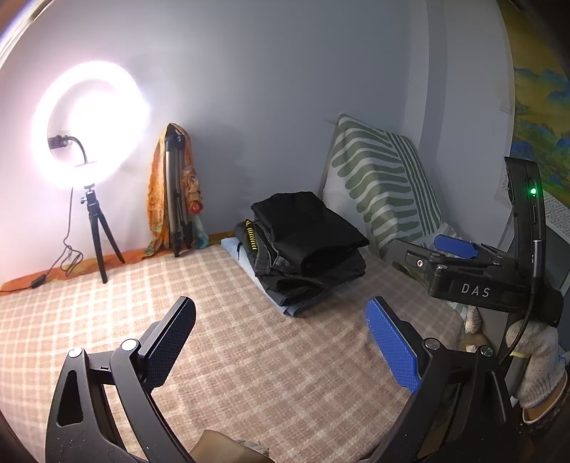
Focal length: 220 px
Query: Which of the spot at pixel 151,193 and the bare checked bedspread @ 249,374 is at the front, depth-wise? It may not be in the frame, in which case answer absent.
Result: bare checked bedspread @ 249,374
Query: what's the real distance the spot at pixel 280,364 to the spot at pixel 101,216
Measure in m.
Result: 0.477
Query: From the camera, how far is the spot at pixel 461,210 in m?
Result: 1.001
